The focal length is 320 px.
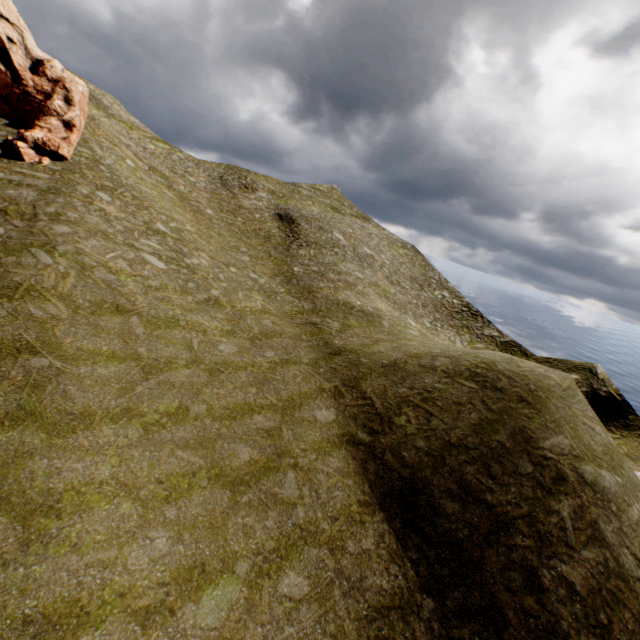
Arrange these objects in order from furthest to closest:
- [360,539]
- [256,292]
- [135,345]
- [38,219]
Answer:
[256,292] > [38,219] > [135,345] > [360,539]

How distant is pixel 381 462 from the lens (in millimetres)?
14289

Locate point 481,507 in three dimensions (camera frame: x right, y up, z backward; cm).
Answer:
(625, -726, -1238)

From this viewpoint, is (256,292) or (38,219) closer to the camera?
(38,219)

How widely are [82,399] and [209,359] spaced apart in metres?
5.95

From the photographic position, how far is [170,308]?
19.0 metres

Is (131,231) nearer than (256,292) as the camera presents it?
Yes

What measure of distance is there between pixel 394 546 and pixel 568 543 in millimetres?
6242

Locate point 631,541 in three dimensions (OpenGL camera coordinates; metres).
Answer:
(11.84, -8.42, -12.16)

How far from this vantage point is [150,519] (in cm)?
1066

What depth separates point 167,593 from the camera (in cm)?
951

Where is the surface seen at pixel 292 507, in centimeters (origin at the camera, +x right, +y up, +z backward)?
(-108, -739, -1262)

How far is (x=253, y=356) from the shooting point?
1927cm

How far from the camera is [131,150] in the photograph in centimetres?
3416

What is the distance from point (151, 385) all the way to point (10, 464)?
518 centimetres

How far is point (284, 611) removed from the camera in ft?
33.7

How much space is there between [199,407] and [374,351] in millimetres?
11096

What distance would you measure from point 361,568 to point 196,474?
6987 millimetres

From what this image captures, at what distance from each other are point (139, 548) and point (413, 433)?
37.2 feet

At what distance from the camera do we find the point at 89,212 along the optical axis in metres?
20.5

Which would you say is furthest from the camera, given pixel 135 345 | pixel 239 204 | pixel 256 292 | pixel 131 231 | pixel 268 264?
pixel 239 204

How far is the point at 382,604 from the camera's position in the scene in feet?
35.2

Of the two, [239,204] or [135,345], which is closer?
[135,345]
